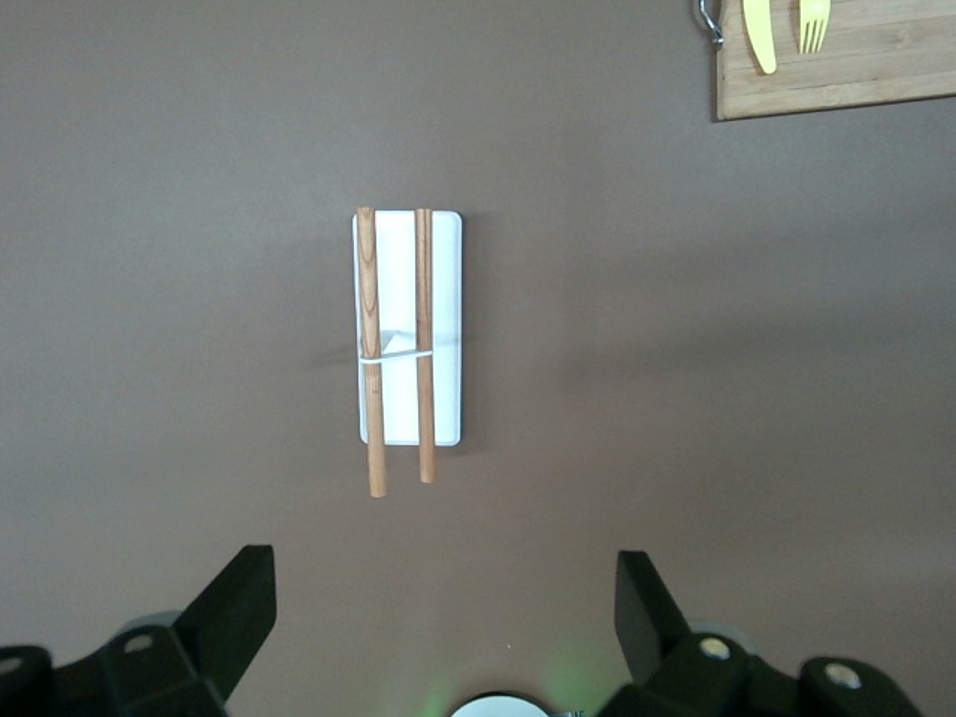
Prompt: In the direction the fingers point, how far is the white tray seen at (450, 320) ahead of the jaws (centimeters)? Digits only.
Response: 42.7

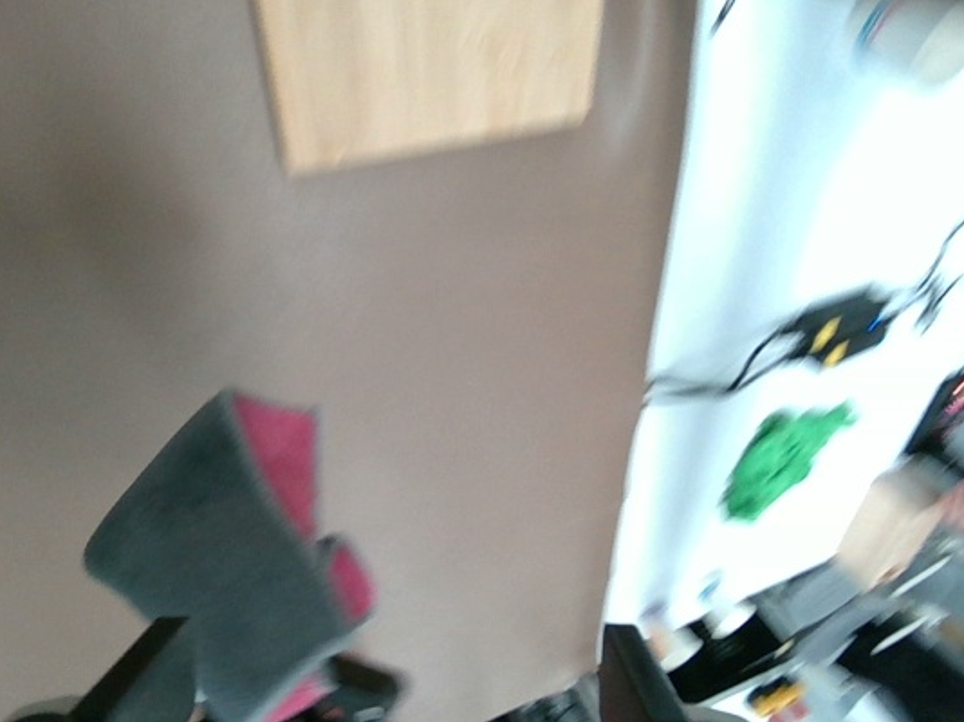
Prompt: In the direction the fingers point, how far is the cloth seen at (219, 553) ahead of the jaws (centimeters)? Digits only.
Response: 10.2

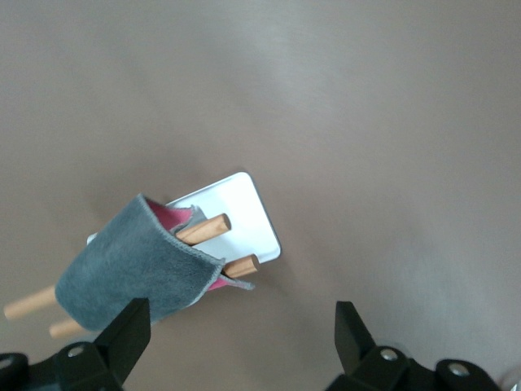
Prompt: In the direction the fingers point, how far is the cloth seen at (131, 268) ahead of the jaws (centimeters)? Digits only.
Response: 9.5

